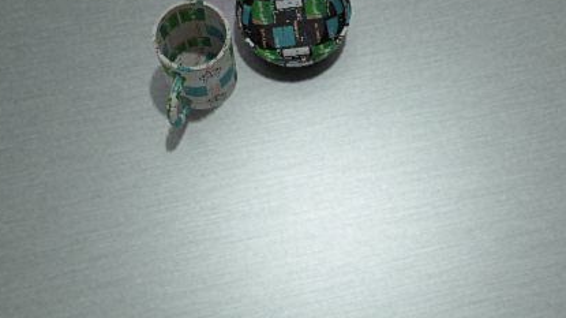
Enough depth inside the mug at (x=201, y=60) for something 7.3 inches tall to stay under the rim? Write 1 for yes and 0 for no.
0
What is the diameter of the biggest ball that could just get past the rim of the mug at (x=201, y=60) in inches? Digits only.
2.8
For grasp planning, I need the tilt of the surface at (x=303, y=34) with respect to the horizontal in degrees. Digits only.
0
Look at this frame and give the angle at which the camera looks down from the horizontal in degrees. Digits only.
71
